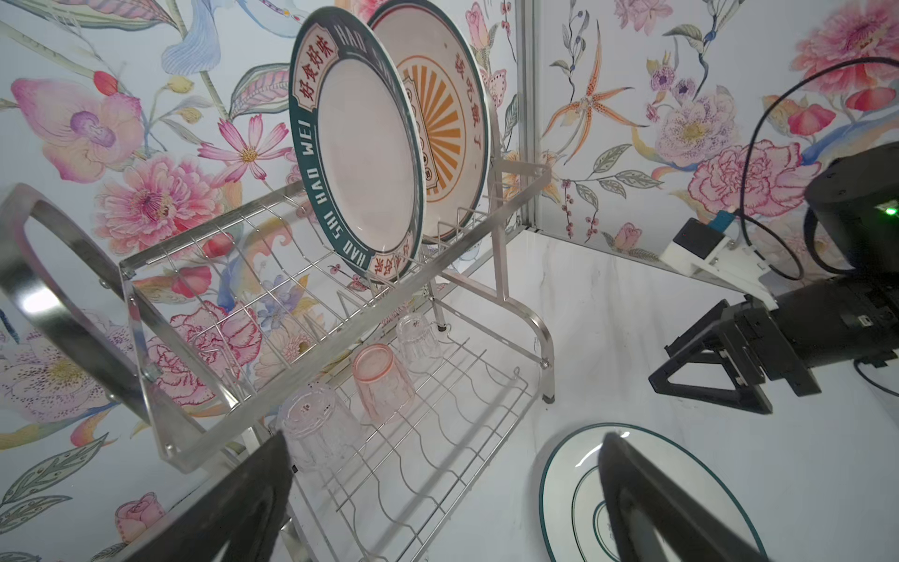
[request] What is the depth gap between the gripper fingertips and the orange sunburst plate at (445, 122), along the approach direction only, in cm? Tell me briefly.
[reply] The orange sunburst plate at (445, 122) is 25 cm ahead.
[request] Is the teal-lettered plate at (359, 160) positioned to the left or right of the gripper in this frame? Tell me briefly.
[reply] Pretty sure it's left.
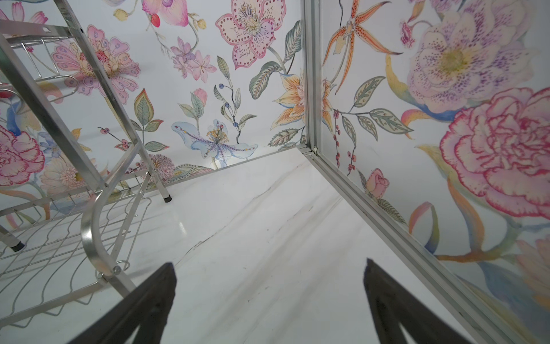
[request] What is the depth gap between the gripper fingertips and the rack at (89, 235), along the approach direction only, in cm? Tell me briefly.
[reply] The rack at (89, 235) is 10 cm ahead.
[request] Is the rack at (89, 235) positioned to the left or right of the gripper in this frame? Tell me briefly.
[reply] Pretty sure it's left.
